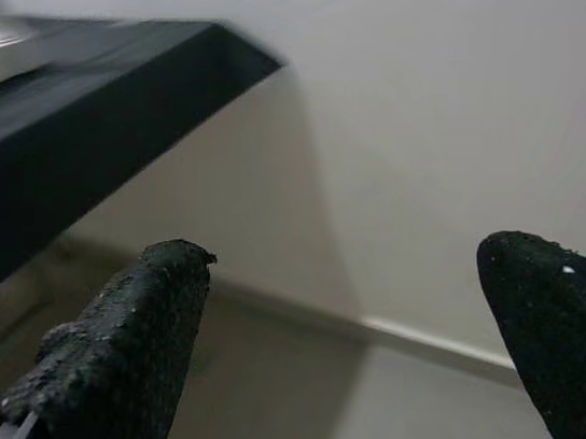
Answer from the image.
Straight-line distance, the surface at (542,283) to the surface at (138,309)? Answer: 6.9 centimetres
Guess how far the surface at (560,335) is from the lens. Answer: 7.0 centimetres
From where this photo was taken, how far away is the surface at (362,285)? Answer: 84.6 centimetres
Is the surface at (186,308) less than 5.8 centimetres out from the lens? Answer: No
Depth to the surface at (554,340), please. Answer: 7.2 centimetres
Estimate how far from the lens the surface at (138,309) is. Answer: 7.0 centimetres
